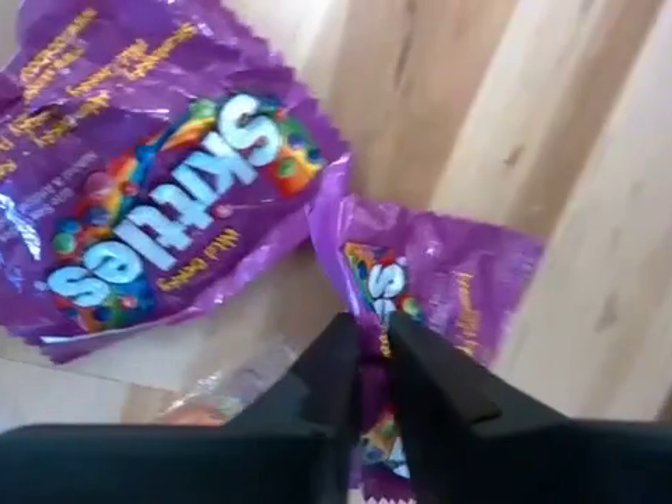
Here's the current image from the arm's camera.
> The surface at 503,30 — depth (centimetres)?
I'd say 11.6 centimetres.
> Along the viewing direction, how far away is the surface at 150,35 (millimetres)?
87 millimetres or so.
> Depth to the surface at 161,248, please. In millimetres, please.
Its depth is about 96 millimetres.
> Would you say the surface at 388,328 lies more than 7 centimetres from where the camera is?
yes
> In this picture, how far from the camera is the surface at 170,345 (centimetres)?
The surface at 170,345 sits about 10.6 centimetres away.
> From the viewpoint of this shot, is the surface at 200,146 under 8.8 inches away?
yes
